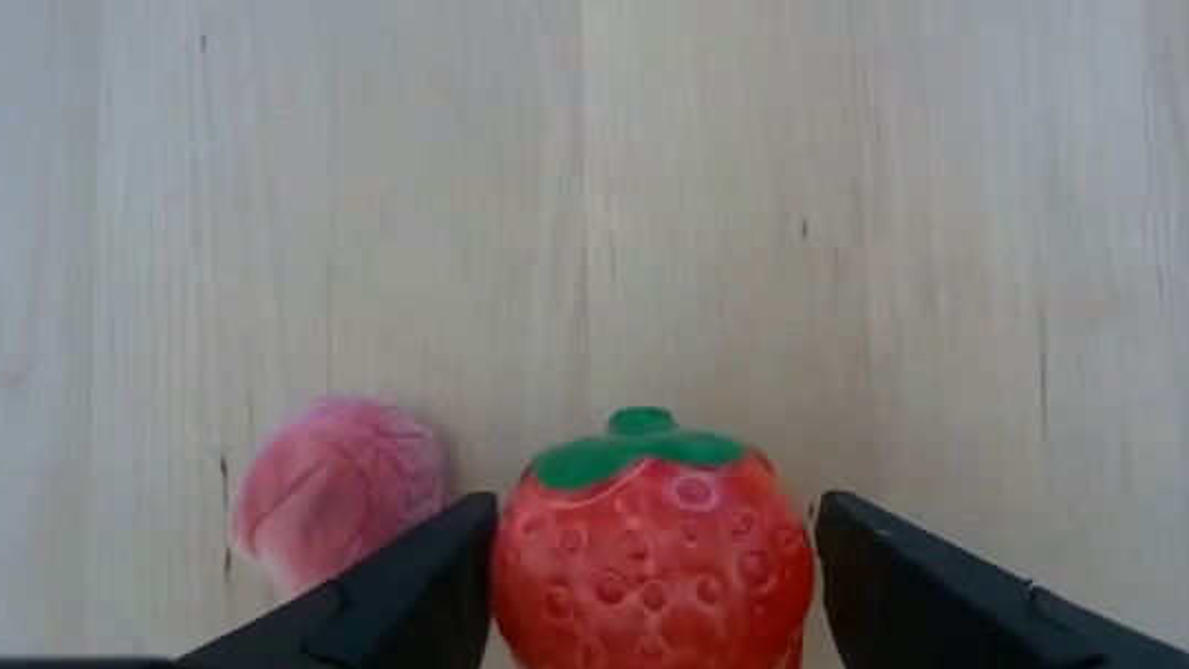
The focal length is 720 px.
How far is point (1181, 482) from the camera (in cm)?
11.7
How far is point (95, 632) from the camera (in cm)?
13.3
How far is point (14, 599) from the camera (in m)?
0.135
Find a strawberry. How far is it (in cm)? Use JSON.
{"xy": [651, 555], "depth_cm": 8.6}
